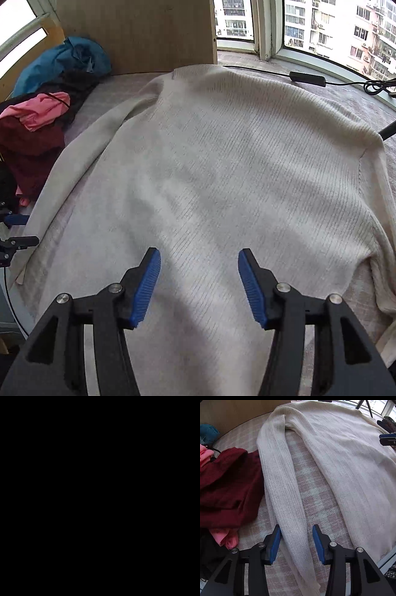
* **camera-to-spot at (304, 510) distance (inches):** 5.6
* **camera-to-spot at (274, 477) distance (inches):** 5.3
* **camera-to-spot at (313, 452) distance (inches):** 6.4
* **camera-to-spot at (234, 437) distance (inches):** 8.0
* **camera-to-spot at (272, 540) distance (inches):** 3.4
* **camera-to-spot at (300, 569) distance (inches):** 4.2
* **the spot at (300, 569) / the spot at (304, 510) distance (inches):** 3.7
